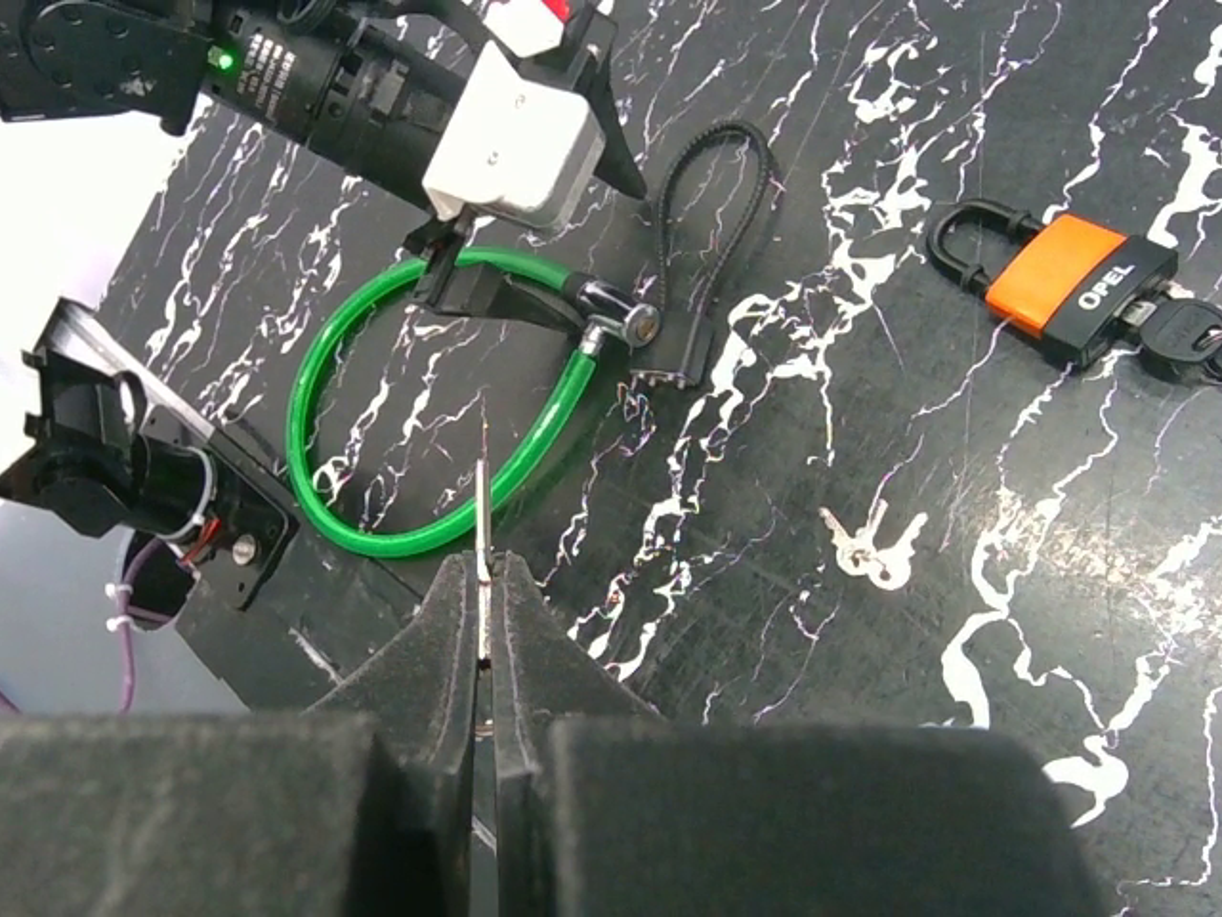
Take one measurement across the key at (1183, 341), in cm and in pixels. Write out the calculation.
True size ≈ 2.8 cm
Endpoints: (1183, 300), (1183, 381)
Size in the image = 381 - 300 = 81 px
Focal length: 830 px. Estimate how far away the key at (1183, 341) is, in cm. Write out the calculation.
Depth = focal length × true size / size in the image = 830 × 2.8 / 81 = 28.7 cm
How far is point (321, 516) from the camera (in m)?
0.492
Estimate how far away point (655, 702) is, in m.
0.363
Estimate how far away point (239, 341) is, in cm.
60.7
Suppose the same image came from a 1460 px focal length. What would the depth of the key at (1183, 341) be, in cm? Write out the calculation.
Depth = focal length × true size / size in the image = 1460 × 2.8 / 81 = 50.5 cm
